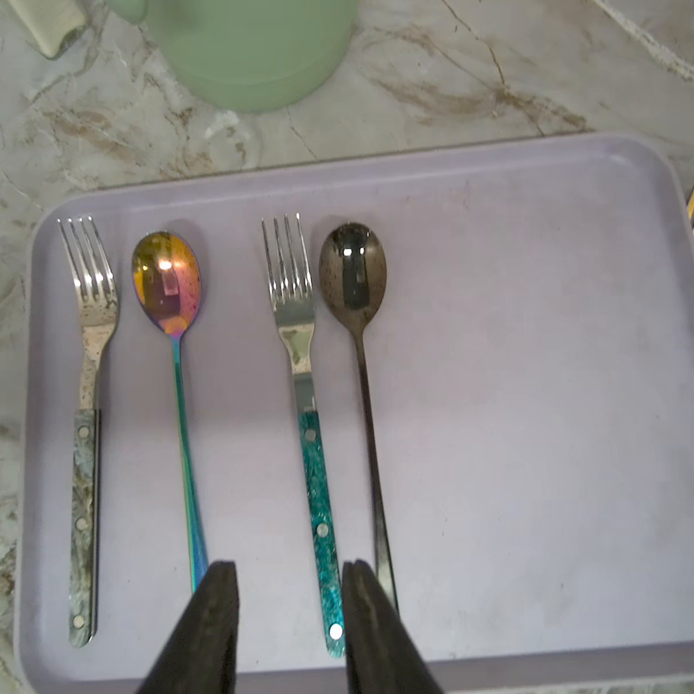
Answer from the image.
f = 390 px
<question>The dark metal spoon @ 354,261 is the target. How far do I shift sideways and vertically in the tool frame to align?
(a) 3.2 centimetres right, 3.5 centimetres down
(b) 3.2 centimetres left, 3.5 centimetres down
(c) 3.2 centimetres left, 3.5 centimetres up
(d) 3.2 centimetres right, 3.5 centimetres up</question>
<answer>d</answer>
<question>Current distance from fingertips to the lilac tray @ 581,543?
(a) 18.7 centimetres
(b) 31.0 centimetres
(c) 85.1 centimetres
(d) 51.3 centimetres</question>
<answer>a</answer>
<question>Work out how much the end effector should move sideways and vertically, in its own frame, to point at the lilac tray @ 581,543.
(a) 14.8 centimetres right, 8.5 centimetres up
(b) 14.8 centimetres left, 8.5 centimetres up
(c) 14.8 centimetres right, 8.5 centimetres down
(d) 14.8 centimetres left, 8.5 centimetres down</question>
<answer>c</answer>
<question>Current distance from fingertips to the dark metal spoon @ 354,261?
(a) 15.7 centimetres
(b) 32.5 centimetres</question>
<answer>a</answer>
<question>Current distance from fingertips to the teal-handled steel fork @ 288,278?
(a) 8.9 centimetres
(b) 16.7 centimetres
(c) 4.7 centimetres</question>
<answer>b</answer>
